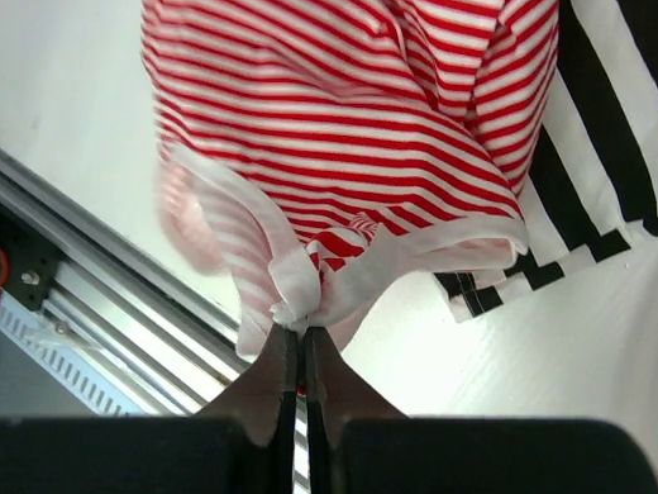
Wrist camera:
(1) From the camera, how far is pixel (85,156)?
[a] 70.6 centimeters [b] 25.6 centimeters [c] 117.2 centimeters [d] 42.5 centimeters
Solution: [d] 42.5 centimeters
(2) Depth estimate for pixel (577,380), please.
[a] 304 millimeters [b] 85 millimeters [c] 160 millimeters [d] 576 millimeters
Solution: [a] 304 millimeters
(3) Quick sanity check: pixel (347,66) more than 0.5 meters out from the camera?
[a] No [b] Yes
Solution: [a] No
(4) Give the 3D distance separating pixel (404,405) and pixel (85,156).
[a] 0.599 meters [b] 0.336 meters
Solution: [b] 0.336 meters
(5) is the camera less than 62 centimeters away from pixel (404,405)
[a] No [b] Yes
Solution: [b] Yes
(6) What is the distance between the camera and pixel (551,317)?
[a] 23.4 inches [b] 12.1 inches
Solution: [b] 12.1 inches
